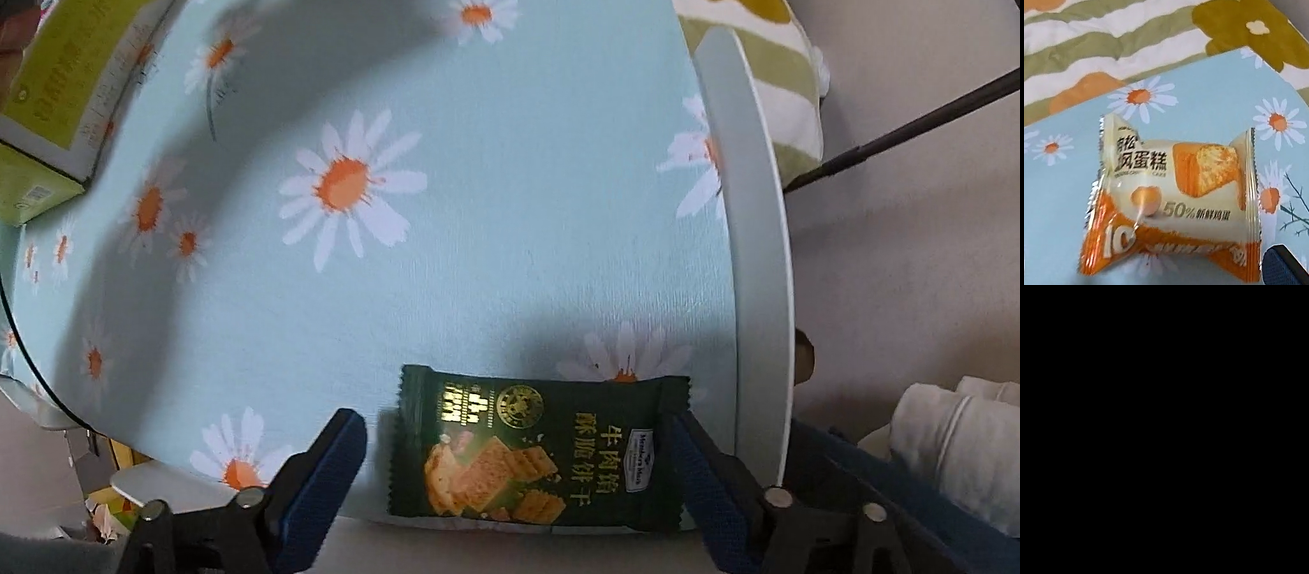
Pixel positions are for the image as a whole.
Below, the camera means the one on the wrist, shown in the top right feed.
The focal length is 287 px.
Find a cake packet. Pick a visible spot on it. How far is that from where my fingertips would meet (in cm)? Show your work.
Where the fingertips would meet: pixel (1143, 241), depth ~ 13.1 cm
Cake packet: pixel (1172, 201), depth ~ 15.6 cm
Ahead = object depth - fingertip depth = 15.6 - 13.1 = 2.5 cm
Right of the fingertips ~ 1.6 cm
Down from the fingertips ~ -1.5 cm
Distance = sqrt(ahead**2 + right**2 + down**2) = sqrt(2.5**2 + 1.6**2 + (-1.5)**2) = 3.3 cm
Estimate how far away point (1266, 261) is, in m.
0.10
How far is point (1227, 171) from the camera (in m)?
0.16
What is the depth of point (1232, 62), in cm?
27.3
